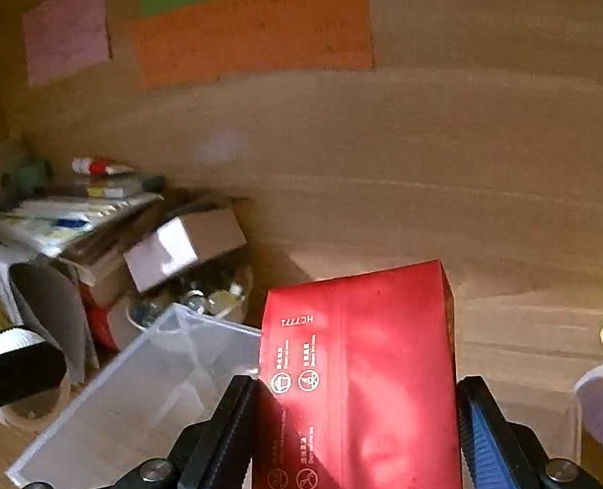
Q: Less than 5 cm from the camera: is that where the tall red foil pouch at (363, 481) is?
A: no
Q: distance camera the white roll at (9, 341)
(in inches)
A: About 5.7 in from the camera.
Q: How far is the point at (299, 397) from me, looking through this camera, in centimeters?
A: That's 10.8 cm.
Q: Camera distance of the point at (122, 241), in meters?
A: About 0.304 m.
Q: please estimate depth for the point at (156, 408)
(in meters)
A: It's 0.269 m away.
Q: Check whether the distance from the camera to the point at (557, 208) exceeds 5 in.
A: yes
